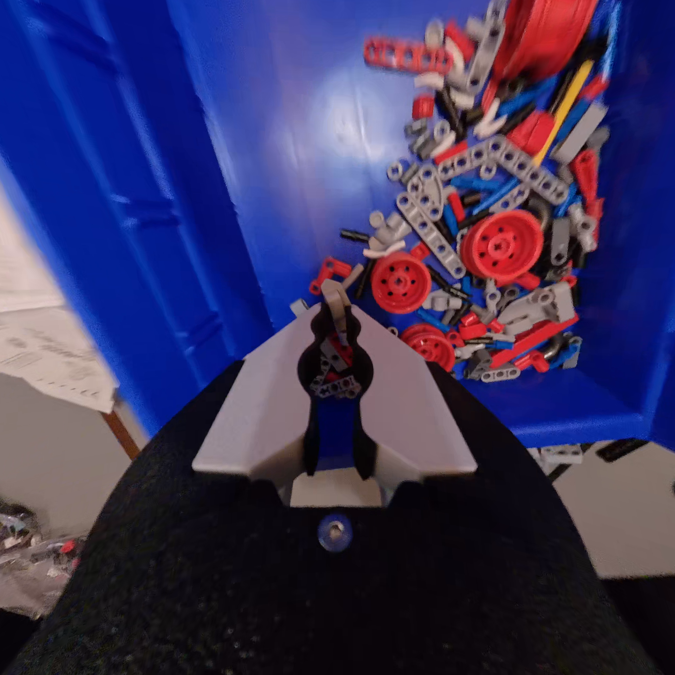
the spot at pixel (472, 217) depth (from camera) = 14.7 centimeters
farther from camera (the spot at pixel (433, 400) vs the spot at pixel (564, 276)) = the spot at pixel (564, 276)
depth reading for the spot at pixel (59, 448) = 24.4 centimeters
